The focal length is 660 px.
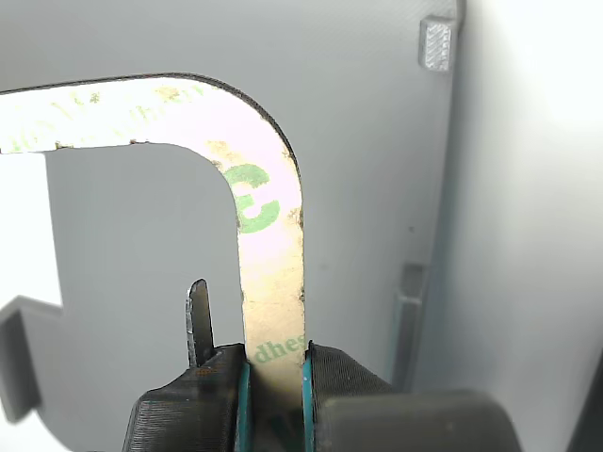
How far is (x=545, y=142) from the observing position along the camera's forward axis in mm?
191

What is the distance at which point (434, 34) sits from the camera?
147mm
